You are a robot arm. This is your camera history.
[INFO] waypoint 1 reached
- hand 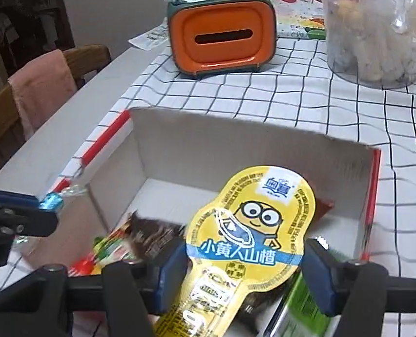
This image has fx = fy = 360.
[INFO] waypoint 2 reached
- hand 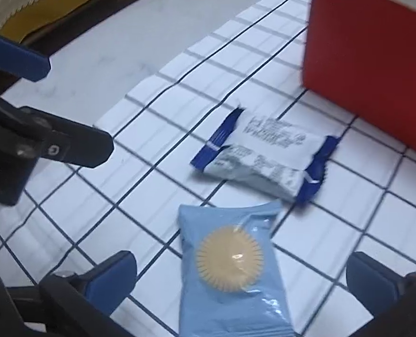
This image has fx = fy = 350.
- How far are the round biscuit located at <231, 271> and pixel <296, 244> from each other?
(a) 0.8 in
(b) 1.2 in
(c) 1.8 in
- (c)
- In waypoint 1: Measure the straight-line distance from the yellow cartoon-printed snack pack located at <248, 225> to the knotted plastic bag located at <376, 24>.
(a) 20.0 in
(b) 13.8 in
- (a)
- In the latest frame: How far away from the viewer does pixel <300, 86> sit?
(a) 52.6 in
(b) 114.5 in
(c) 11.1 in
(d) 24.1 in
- (c)
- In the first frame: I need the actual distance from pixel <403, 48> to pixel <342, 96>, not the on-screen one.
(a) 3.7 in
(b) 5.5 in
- (b)
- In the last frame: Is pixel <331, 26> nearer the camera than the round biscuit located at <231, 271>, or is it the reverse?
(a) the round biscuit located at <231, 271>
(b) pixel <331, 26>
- (a)
